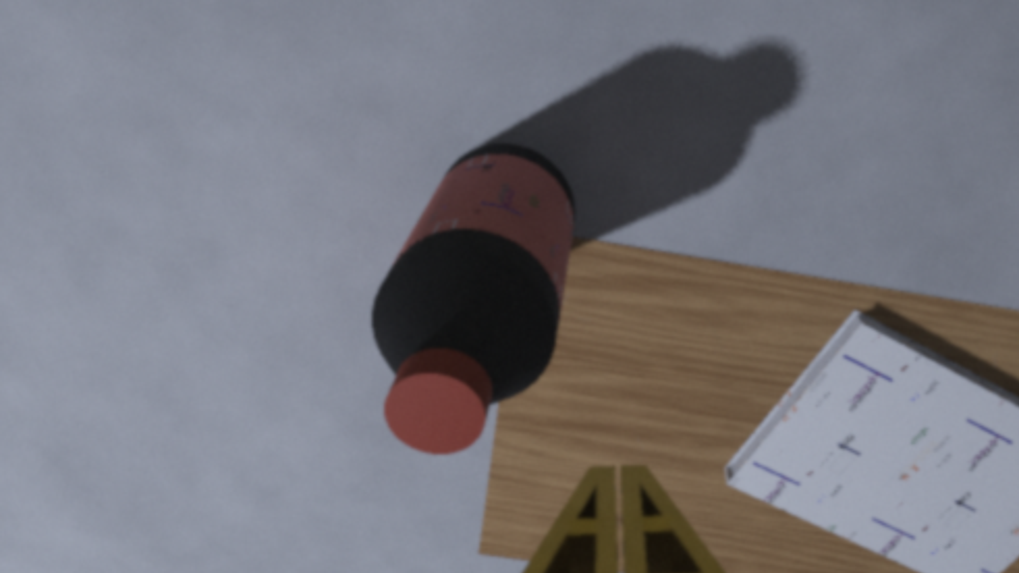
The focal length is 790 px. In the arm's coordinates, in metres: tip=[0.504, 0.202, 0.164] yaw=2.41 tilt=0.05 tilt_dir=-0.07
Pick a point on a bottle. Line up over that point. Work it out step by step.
Bottle: at (474, 295)
Where the gripper would land: (626, 69)
Error right in the image: about -0.049 m
Error up in the image: about -0.043 m
Image right, in the arm's axes = (cos(yaw), sin(yaw)) = (cos(2.41), sin(2.41)) = (-0.744, 0.668)
Image up, in the arm's axes = (-sin(yaw), cos(yaw)) = (-0.668, -0.744)
Move = error right * image right + error up * image up = -0.049 * (-0.744, 0.668) + (-0.043) * (-0.668, -0.744) = (0.065, -0.001) m
Target = tip + move = (0.504, 0.202) + (0.065, -0.001) = (0.569, 0.201) m
Length of the move = sqrt(0.065^2 + (-0.001)^2) = 0.065 m
Lined up before the move (within 0.02 m)? 0.065 >= 0.02, so no
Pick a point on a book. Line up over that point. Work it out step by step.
Book: at (918, 457)
Where the gripper would land: (626, 69)
Error right in the image: about 0.150 m
Error up in the image: about -0.206 m
Image right, in the arm's axes = (cos(yaw), sin(yaw)) = (cos(2.41), sin(2.41)) = (-0.744, 0.668)
Image up, in the arm's axes = (-sin(yaw), cos(yaw)) = (-0.668, -0.744)
Move = error right * image right + error up * image up = 0.150 * (-0.744, 0.668) + (-0.206) * (-0.668, -0.744) = (0.026, 0.253) m
Target = tip + move = (0.504, 0.202) + (0.026, 0.253) = (0.530, 0.455) m
Length of the move = sqrt(0.026^2 + 0.253^2) = 0.254 m
Lined up before the move (within 0.02 m)? 0.254 >= 0.02, so no
